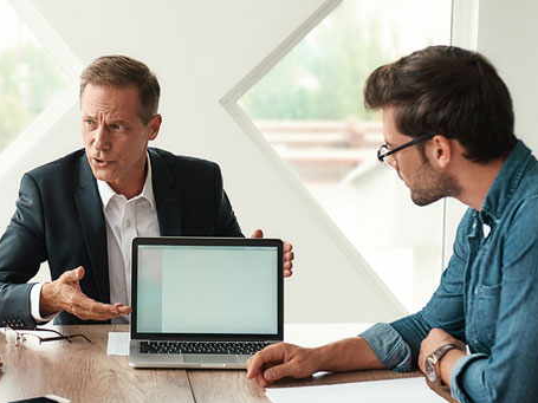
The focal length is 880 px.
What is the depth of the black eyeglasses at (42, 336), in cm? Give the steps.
Opposite edges: (5, 336), (89, 339)
True size ≈ 21.7 cm
Size in the image = √((89 − 5)² + (339 − 336)²) = 84 px
Depth = focal length × true size ÷ size in the image = 880 × 21.7 ÷ 84 = 227.3 cm
